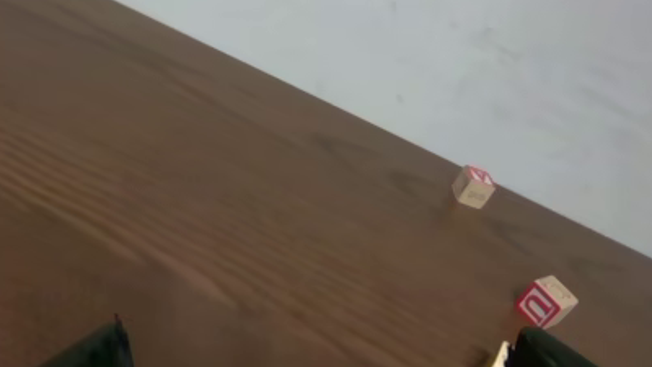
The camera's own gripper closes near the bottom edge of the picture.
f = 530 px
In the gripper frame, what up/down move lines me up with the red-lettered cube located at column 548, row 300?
Down 20.4 centimeters.
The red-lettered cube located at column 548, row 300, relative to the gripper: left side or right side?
Right.
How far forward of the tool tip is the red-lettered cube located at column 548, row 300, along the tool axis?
~25.4 centimeters.
